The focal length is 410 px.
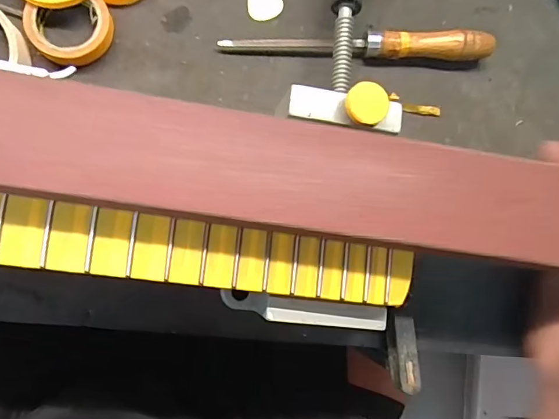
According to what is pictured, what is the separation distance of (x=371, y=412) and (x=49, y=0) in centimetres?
46.2

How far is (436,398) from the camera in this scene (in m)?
0.950

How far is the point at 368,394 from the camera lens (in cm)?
43.8

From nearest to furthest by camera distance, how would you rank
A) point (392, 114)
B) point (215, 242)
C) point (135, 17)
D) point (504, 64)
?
point (215, 242), point (392, 114), point (135, 17), point (504, 64)

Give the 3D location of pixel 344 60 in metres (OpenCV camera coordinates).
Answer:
(0.040, -0.092, 0.255)

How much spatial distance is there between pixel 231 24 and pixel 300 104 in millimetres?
99

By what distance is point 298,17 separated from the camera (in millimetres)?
295

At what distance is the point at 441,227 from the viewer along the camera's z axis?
20.0 cm

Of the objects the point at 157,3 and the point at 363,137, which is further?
the point at 157,3

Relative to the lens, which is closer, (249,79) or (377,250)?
(377,250)

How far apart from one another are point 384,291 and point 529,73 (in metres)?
0.218

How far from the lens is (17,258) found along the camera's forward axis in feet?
0.623

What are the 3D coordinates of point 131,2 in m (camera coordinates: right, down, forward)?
(-0.101, -0.141, 0.276)

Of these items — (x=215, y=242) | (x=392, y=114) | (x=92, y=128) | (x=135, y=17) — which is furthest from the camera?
(x=135, y=17)

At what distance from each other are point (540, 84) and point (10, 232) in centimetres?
36.0

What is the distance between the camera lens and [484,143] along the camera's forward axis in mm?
302

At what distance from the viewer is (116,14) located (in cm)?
27.5

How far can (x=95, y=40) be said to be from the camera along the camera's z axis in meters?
0.260

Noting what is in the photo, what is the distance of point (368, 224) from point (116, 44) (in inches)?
8.21

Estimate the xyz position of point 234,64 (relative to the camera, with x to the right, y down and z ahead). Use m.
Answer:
(-0.031, -0.101, 0.286)

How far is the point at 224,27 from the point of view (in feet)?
0.941

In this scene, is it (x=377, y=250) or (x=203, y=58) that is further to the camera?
(x=203, y=58)

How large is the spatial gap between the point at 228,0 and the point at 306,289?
21.0 cm
